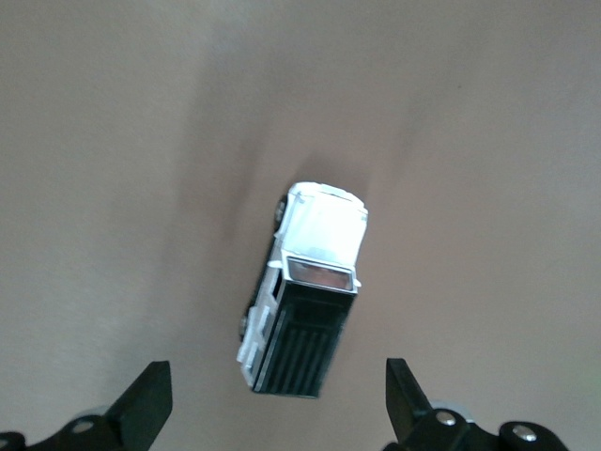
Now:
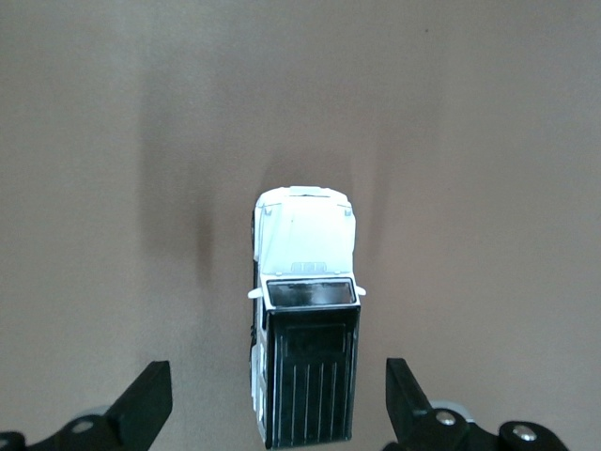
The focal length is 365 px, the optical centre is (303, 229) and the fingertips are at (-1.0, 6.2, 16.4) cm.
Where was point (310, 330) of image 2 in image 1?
[313, 304]
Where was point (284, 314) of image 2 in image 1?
[297, 286]
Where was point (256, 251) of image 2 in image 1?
[282, 230]
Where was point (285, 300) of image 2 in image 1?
[298, 275]
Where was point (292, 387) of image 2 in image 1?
[286, 346]
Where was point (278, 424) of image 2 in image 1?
[266, 373]
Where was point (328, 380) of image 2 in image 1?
[315, 346]
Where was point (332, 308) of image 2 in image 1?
[335, 291]
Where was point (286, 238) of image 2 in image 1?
[311, 225]
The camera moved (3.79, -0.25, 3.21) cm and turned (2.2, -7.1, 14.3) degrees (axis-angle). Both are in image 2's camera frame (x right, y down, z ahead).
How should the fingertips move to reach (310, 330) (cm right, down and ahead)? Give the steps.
Same point in image 1: (313, 304)
Lens distortion: small
Without the rotation = (313, 304) rotated by (-2.2, 7.1, -14.3) degrees = (379, 309)
Shift in x = 379 - 310 = 69 px
Pixels from centre = 379 - 303 = 76 px
Depth = (focal length * move right - pixels from centre * move ahead) / shift = (365 * 3.79 - 76 * 3.21) / 69 = (1383.35 - 243.96) / 69 = 1139.39 / 69 = 16.5 cm
Right of the camera = (x - centre x) * depth / focal length = (310 - 303) * 16.5 / 365 = 0.3 cm
Down from the camera = (y - centre y) * depth / focal length = (330 - 229) * 16.5 / 365 = 4.6 cm
Offset = (right, down, depth) - fingertips = (0.3, 4.6, 16.5) - (-1.0, 6.2, 16.4) = (1.3, -1.6, 0.1) cm
If I closed now, would that point be between the fingertips? maybe
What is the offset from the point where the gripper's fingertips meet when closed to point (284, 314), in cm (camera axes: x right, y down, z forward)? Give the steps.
Same point in image 1: (297, 286)
Lens distortion: small
Without the rotation = (297, 286) rotated by (-2.2, 7.1, -14.3) degrees = (358, 295)
Shift in x = 358 - 284 = 74 px
Pixels from centre = 358 - 303 = 55 px
Depth = (focal length * move right - pixels from centre * move ahead) / shift = (365 * 3.79 - 55 * 3.21) / 74 = (1383.35 - 176.55) / 74 = 1206.8 / 74 = 16.3 cm
Right of the camera = (x - centre x) * depth / focal length = (284 - 303) * 16.3 / 365 = -0.8 cm
Down from the camera = (y - centre y) * depth / focal length = (314 - 229) * 16.3 / 365 = 3.8 cm
Offset = (right, down, depth) - fingertips = (-0.8, 3.8, 16.3) - (-1.0, 6.2, 16.4) = (0.2, -2.4, -0.1) cm
If I closed now, would that point be between the fingertips? no
